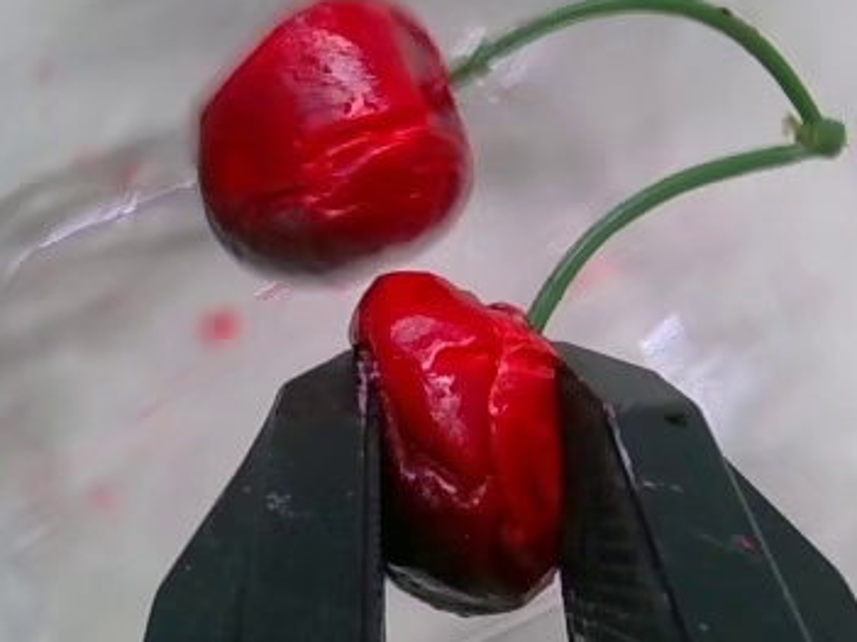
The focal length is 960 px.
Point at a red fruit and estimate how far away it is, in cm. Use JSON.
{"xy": [330, 140], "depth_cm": 9.6}
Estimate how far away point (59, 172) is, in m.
0.189
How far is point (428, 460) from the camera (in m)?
0.081
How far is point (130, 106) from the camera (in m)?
0.192
